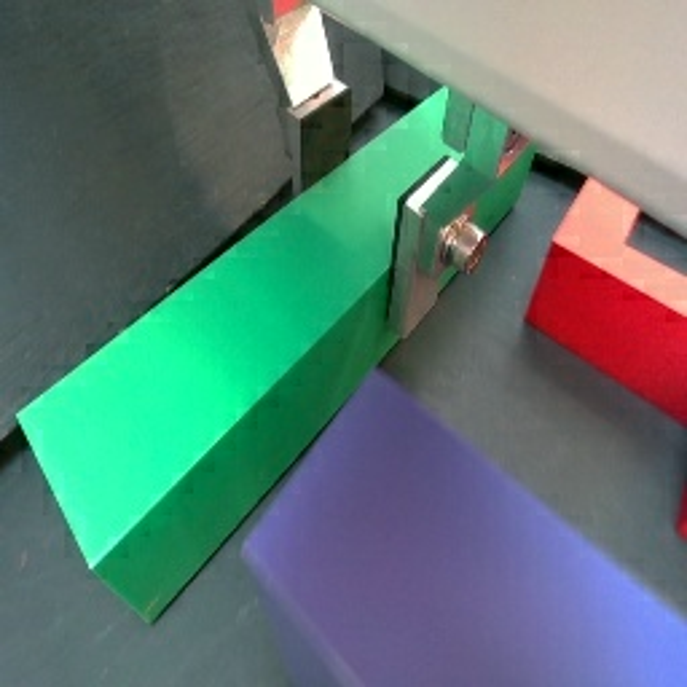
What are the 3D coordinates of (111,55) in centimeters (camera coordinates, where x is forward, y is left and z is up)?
(15.5, 8.4, 8.2)

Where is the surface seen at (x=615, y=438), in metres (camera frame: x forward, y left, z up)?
(0.139, -0.094, -0.023)

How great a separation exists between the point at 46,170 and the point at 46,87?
22 millimetres

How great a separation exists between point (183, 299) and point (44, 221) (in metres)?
0.055

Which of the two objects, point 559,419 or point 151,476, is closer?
point 151,476

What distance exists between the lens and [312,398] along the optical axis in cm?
13.5

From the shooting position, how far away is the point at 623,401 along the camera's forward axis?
0.146 metres

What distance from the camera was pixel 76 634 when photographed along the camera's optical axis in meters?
0.110

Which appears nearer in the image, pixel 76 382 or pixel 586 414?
pixel 76 382

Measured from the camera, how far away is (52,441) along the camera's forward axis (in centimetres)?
10.9

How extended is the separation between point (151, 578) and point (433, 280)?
0.368ft

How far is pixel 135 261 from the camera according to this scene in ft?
0.516

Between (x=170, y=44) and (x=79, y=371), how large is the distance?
0.110 meters

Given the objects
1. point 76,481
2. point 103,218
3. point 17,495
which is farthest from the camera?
point 103,218

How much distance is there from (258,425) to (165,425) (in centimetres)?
2.5

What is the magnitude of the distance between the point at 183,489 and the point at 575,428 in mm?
125

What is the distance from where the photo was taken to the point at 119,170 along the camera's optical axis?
15.5cm

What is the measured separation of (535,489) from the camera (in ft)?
0.427

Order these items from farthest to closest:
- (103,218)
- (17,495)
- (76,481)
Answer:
(103,218) → (17,495) → (76,481)

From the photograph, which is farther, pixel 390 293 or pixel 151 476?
pixel 390 293

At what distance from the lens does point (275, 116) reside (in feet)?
0.647

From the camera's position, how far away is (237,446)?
0.386 ft

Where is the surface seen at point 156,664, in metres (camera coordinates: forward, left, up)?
(0.107, 0.046, -0.061)
